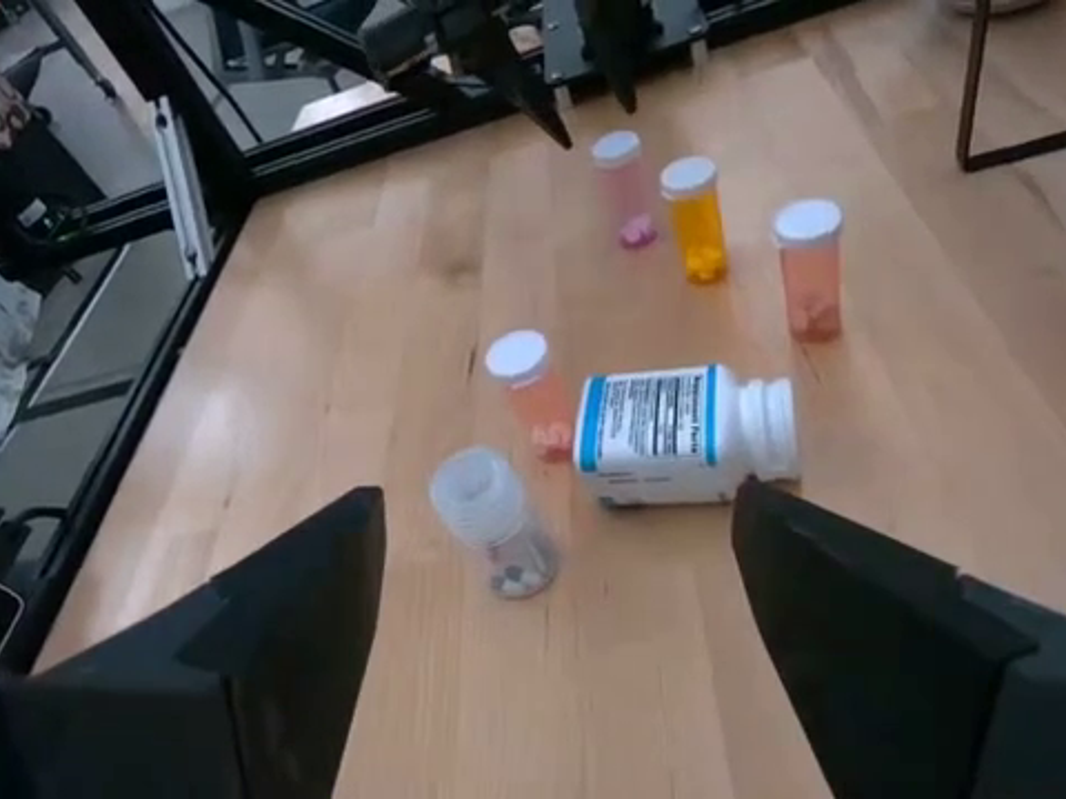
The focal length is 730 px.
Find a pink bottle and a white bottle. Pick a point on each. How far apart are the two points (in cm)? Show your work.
Pink bottle: at (629, 198), depth ≈ 40.2 cm
White bottle: at (682, 431), depth ≈ 27.1 cm
Offset in the image plane ≈ 12.4 cm
Depth offset = 40.2 - 27.1 = 13.1 cm
Distance = sqrt(offset in the image plane^2 + depth offset^2) = sqrt(12.4^2 + 13.1^2) = 18.0 cm
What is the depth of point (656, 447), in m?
0.271
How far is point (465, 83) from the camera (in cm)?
59.5
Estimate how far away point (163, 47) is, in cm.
57.9
